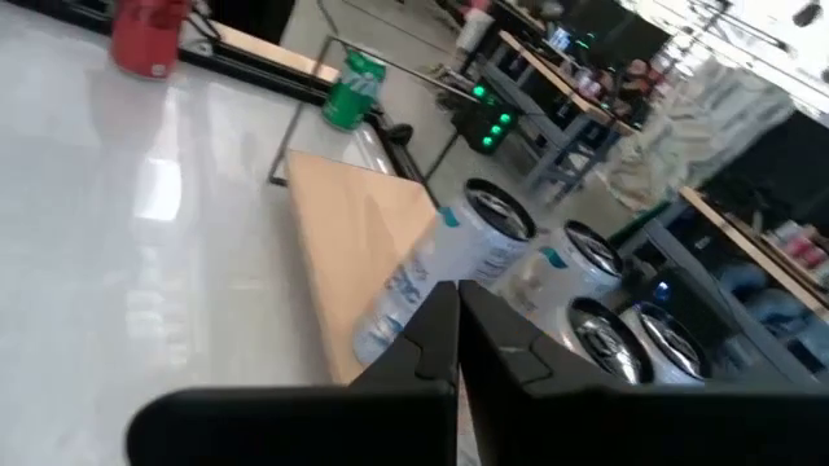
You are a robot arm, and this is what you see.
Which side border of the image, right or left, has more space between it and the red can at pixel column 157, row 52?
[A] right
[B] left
A

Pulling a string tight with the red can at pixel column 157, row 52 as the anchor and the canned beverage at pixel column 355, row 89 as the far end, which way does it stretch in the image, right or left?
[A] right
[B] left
A

